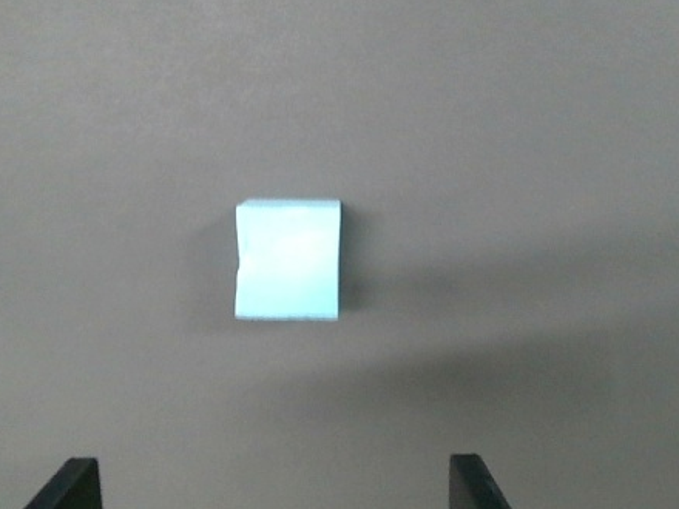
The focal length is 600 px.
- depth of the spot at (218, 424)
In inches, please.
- The camera is 16.1 in from the spot at (218, 424).
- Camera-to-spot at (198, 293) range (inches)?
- Close to 15.5 in.
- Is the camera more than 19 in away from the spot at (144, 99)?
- No.
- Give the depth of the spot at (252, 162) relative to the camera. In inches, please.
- Estimated at 15.0 in.
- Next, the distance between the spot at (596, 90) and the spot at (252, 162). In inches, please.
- 8.6 in
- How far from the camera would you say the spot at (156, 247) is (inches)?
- Looks like 15.3 in.
